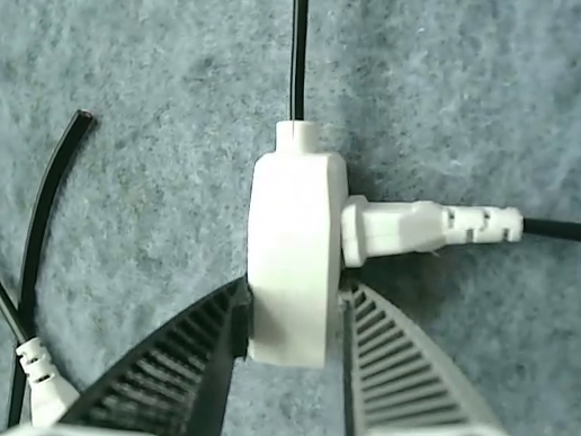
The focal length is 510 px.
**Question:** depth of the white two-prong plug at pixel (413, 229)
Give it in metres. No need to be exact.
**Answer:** 0.11

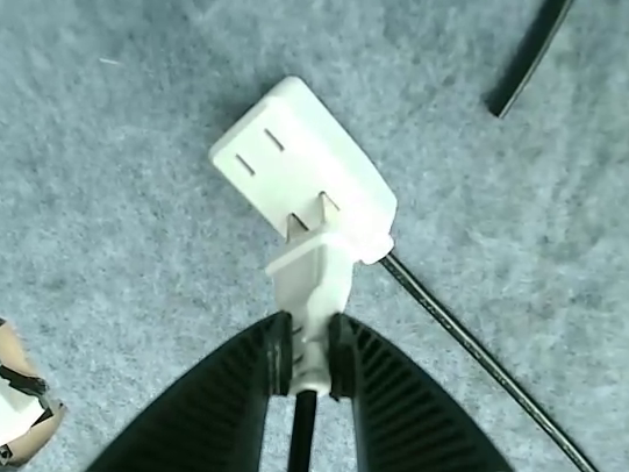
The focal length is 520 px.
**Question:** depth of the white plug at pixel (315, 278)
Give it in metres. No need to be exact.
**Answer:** 0.13

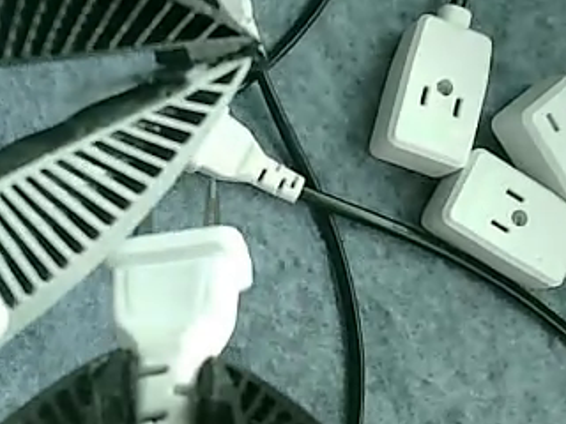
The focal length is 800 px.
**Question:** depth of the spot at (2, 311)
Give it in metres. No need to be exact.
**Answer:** 0.11

